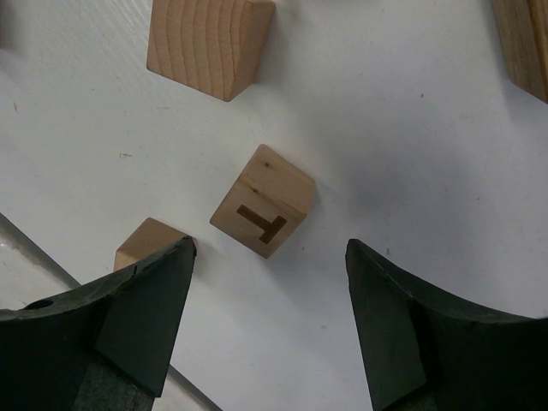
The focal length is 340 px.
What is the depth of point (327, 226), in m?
0.163
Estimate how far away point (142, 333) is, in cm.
9.8
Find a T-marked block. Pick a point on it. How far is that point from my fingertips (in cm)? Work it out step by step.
Where the fingertips would meet: pixel (269, 245), depth ~ 14.9 cm
T-marked block: pixel (264, 201), depth ~ 12.8 cm
Ahead = object depth - fingertip depth = 12.8 - 14.9 = -2.1 cm
Right of the fingertips ~ -0.1 cm
Down from the fingertips ~ -1.9 cm
Distance = sqrt(ahead**2 + right**2 + down**2) = sqrt((-2.1)**2 + (-0.1)**2 + (-1.9)**2) = 2.8 cm
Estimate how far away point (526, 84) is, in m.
0.102
